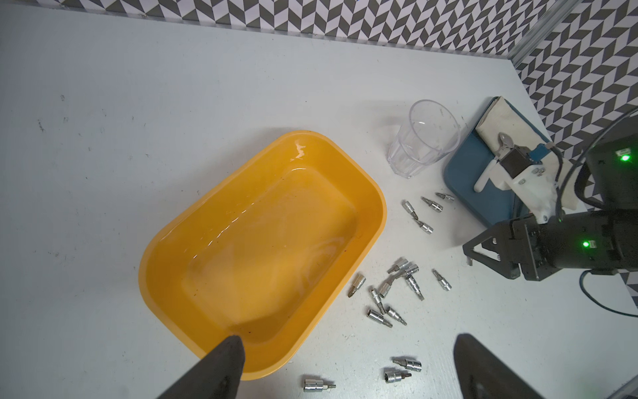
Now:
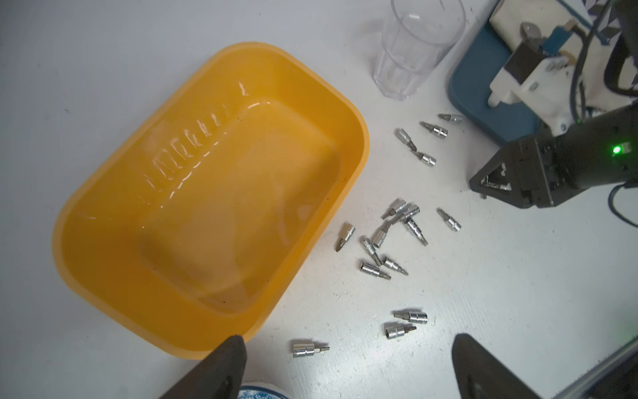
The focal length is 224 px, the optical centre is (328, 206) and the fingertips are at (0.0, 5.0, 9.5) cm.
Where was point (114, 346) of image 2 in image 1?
[147, 363]
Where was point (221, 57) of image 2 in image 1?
[283, 139]
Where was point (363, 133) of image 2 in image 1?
[382, 205]
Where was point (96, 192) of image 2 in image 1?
[177, 227]
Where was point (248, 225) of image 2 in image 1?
[278, 266]
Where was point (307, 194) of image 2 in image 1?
[329, 245]
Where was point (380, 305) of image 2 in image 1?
[381, 350]
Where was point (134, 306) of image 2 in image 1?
[188, 326]
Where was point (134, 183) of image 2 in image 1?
[200, 223]
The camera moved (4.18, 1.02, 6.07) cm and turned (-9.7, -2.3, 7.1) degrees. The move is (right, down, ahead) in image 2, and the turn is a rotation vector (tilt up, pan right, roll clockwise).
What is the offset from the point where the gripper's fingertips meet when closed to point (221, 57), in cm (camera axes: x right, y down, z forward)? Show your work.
Same point in image 1: (283, 139)
Lens distortion: small
Without the rotation = (283, 139) rotated by (9.7, 2.3, -7.1) degrees = (279, 102)
Parallax in x = 279 - 221 = 58 px
Pixels from centre = 279 - 328 = -49 px
Depth = (focal length * move right - pixels from centre * move ahead) / parallax = (224 * 4.18 - (-49) * 6.07) / 58 = (936.32 - (-297.43)) / 58 = 1233.75 / 58 = 21.3 cm
Right of the camera ~ -10.2 cm
Down from the camera ~ -13.3 cm
From the fingertips = (right, down, depth) - fingertips = (-10.2, -13.3, 21.3) - (0.0, 5.0, 9.5) = (-10.2, -18.3, 11.8) cm
If I closed now, would that point be between the fingertips? no
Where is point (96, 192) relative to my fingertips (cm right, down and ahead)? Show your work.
Same point in image 1: (177, 227)
Lens distortion: small
Without the rotation = (177, 227) rotated by (9.7, 2.3, -7.1) degrees = (192, 206)
Parallax in x = 192 - 96 = 96 px
Pixels from centre = 192 - 328 = -136 px
Depth = (focal length * move right - pixels from centre * move ahead) / parallax = (224 * 4.18 - (-136) * 6.07) / 96 = (936.32 - (-825.52)) / 96 = 1761.84 / 96 = 18.4 cm
Right of the camera ~ -19.2 cm
Down from the camera ~ -1.1 cm
From the fingertips = (right, down, depth) - fingertips = (-19.2, -1.1, 18.4) - (0.0, 5.0, 9.5) = (-19.2, -6.1, 8.9) cm
If I closed now, would that point be between the fingertips? no
